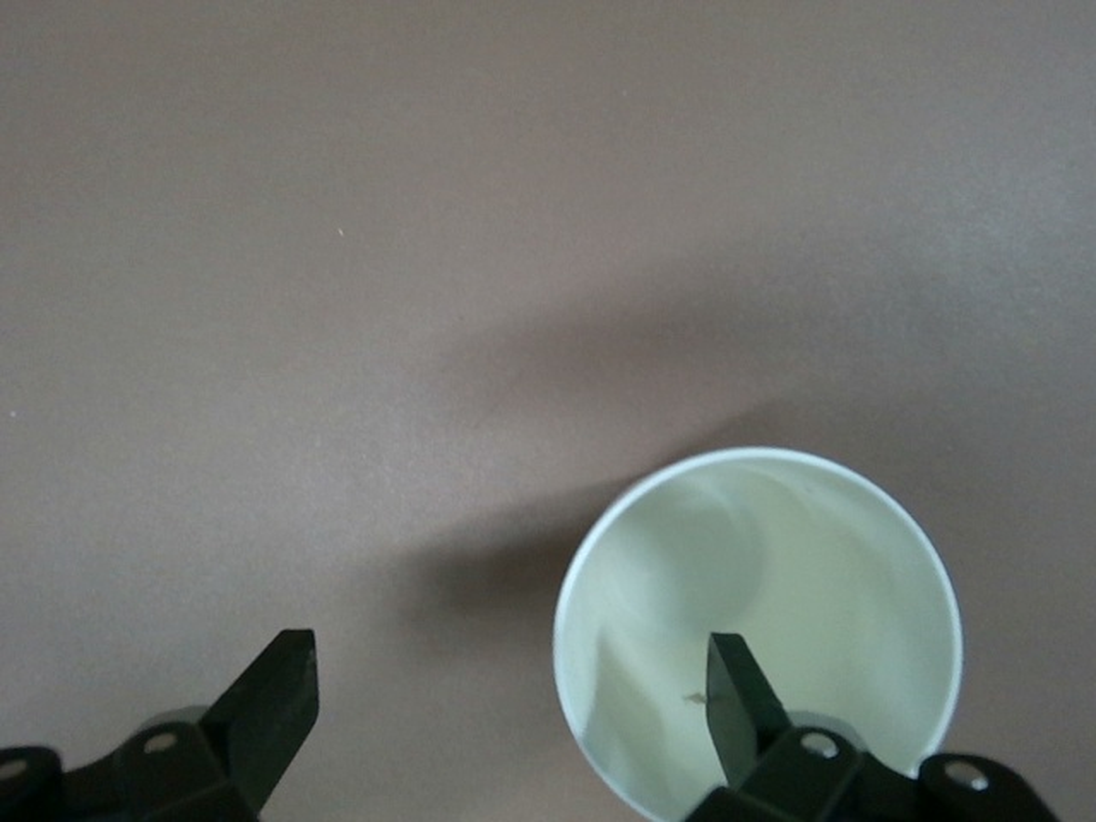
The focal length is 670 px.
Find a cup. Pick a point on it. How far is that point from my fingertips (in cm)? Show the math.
Where the fingertips would meet: pixel (511, 669), depth ≈ 16.4 cm
Cup: pixel (771, 547), depth ≈ 20.6 cm
Forward = object depth - fingertip depth = 20.6 - 16.4 = 4.2 cm
Right of the fingertips ≈ 7.8 cm
Down from the fingertips ≈ -2.2 cm
Distance = √(forward² + right² + down²) = √(4.2² + 7.8² + (-2.2)²) = 9.1 cm
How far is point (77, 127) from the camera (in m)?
0.212
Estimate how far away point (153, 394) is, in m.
0.212
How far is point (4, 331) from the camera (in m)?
0.213
